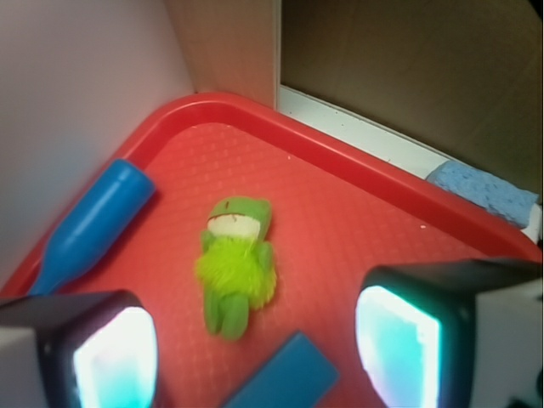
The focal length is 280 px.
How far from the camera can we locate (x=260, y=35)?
0.154 m

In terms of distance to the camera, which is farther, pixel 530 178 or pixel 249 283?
pixel 530 178

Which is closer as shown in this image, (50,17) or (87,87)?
(50,17)

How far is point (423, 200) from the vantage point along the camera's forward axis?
0.553 ft

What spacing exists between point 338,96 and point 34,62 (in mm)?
198

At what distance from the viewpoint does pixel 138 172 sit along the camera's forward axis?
0.578 ft

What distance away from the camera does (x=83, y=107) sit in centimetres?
16.7

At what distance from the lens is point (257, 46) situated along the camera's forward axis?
0.529ft

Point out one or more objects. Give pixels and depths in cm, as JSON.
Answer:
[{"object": "blue sponge", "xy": [484, 191], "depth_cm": 16.8}]

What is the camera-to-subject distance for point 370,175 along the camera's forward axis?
0.178 metres

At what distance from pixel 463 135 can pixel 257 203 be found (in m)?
0.151

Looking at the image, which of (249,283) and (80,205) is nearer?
(249,283)

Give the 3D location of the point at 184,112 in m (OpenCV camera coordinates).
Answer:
(-0.056, -0.072, 0.209)

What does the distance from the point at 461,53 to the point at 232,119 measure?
0.149 metres

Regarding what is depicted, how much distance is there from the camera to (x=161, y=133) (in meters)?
0.207

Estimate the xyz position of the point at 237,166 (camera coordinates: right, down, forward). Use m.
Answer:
(-0.015, -0.030, 0.200)

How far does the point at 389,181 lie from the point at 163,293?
15.6 cm

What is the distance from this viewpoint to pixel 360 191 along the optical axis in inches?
7.34
